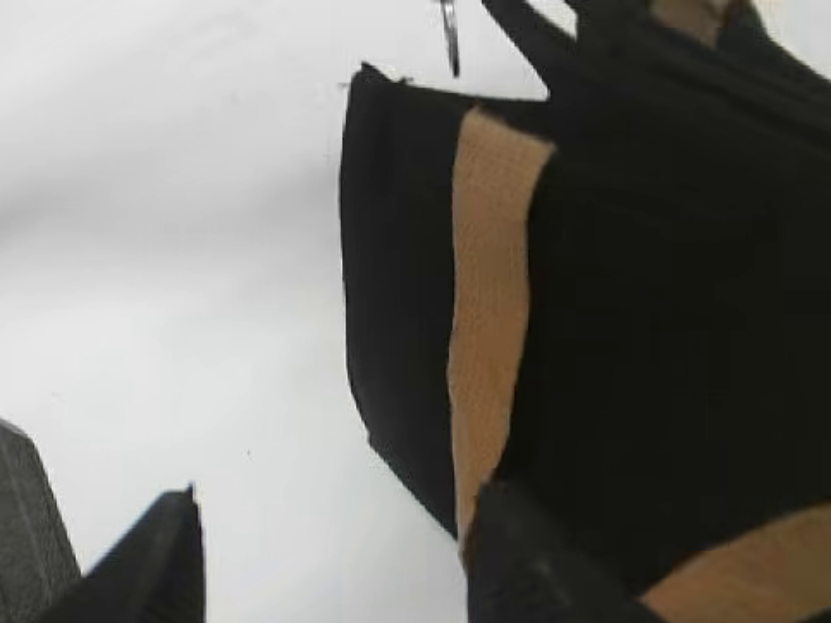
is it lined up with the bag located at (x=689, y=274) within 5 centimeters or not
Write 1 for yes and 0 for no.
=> 0
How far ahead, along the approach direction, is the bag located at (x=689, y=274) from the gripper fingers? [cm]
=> approximately 10.7 centimeters
